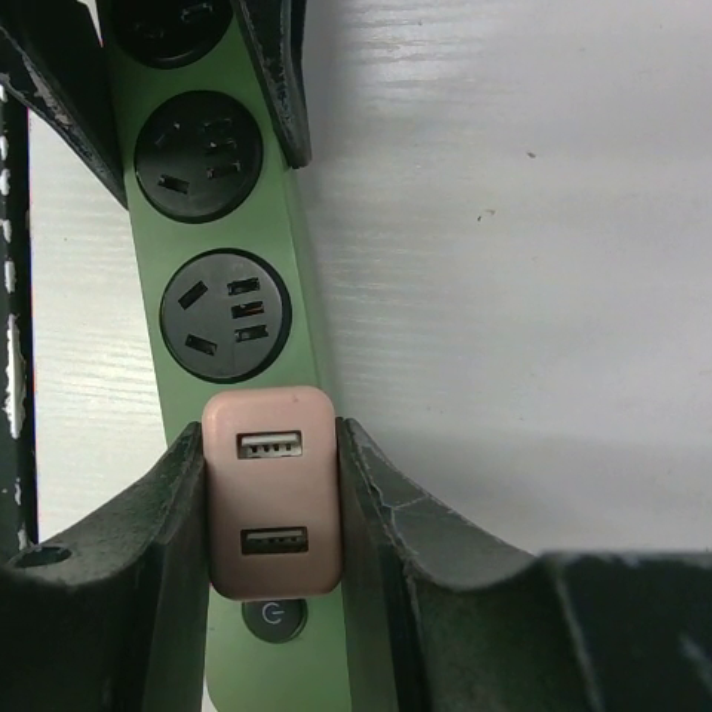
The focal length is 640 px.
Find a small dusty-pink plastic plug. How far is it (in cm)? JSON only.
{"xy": [269, 426], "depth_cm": 12.5}
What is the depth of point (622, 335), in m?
0.201
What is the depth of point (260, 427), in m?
0.125
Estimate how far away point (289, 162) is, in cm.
18.3
